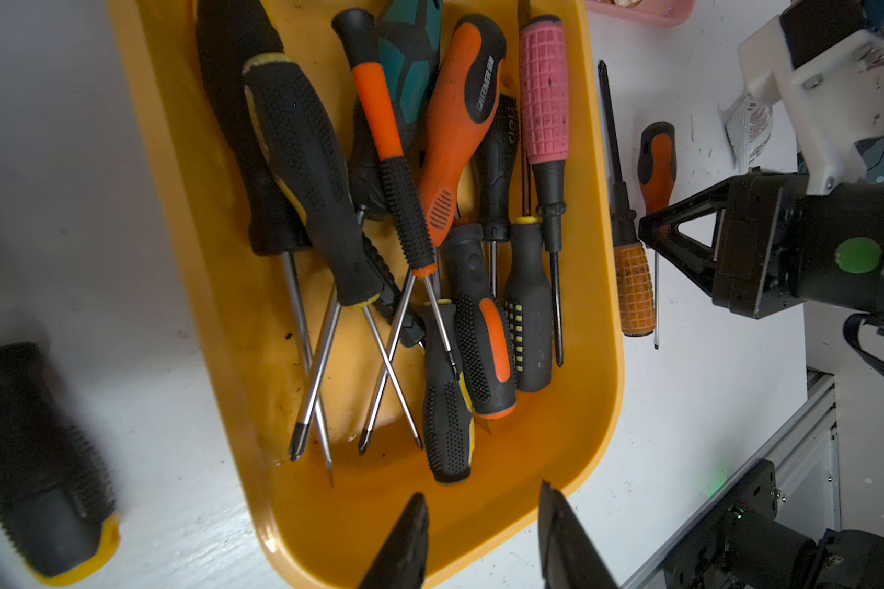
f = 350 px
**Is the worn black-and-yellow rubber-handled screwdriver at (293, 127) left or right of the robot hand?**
Left

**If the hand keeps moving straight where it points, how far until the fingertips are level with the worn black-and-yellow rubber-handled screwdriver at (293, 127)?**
0.064m

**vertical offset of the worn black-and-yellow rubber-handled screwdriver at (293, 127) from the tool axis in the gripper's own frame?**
Up 0.085m

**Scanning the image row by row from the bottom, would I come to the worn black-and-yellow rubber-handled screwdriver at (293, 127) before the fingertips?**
No

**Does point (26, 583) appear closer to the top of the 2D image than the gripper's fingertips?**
No

